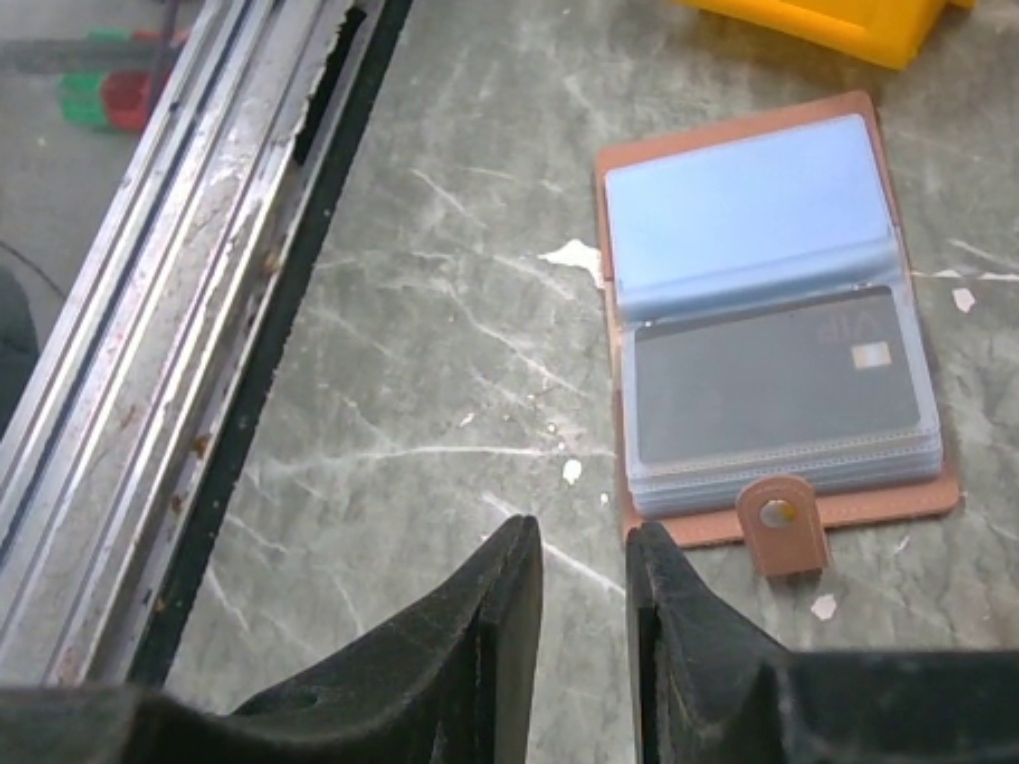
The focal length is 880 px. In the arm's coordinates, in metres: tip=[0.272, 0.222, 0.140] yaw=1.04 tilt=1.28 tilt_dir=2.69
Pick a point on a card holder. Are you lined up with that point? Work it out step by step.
Card holder: at (767, 327)
Where the gripper would land if it went straight down: (716, 647)
Gap right in the image ≈ 0.023 m
Gap up in the image ≈ 0.101 m
Image right, in the arm's axes = (cos(yaw), sin(yaw)) = (cos(1.04), sin(1.04)) = (0.506, 0.862)
Image up, in the arm's axes = (-sin(yaw), cos(yaw)) = (-0.862, 0.506)
Move = gap right × image right + gap up × image up = 0.023 × (0.506, 0.862) + 0.101 × (-0.862, 0.506) = (-0.075, 0.071) m
Goal = tip + move = (0.272, 0.222) + (-0.075, 0.071) = (0.197, 0.293) m
Distance to move = √((-0.075)² + 0.071²) = 0.103 m
Lined up (within 0.02 m)? 0.103 ≥ 0.02, so no
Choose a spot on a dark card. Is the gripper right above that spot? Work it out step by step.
Dark card: at (778, 383)
Where the gripper would land if it went straight down: (716, 647)
Gap right in the image ≈ 0.026 m
Gap up in the image ≈ 0.079 m
Image right, in the arm's axes = (cos(yaw), sin(yaw)) = (cos(1.04), sin(1.04)) = (0.506, 0.862)
Image up, in the arm's axes = (-sin(yaw), cos(yaw)) = (-0.862, 0.506)
Move = gap right × image right + gap up × image up = 0.026 × (0.506, 0.862) + 0.079 × (-0.862, 0.506) = (-0.055, 0.062) m
Goal = tip + move = (0.272, 0.222) + (-0.055, 0.062) = (0.217, 0.284) m
Distance to move = √((-0.055)² + 0.062²) = 0.083 m
Lined up (within 0.02 m)? 0.083 ≥ 0.02, so no
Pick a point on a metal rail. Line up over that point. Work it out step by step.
Metal rail: at (175, 349)
Where the gripper would land if it went straight down: (716, 647)
Gap right in the image ≈ -0.225 m
Gap up in the image ≈ 0.130 m
Image right, in the arm's axes = (cos(yaw), sin(yaw)) = (cos(1.04), sin(1.04)) = (0.506, 0.862)
Image up, in the arm's axes = (-sin(yaw), cos(yaw)) = (-0.862, 0.506)
Move = gap right × image right + gap up × image up = -0.225 × (0.506, 0.862) + 0.130 × (-0.862, 0.506) = (-0.226, -0.128) m
Goal = tip + move = (0.272, 0.222) + (-0.226, -0.128) = (0.046, 0.094) m
Distance to move = √((-0.226)² + (-0.128)²) = 0.260 m
Lined up before moving (within 0.02 m)? 0.260 ≥ 0.02, so no
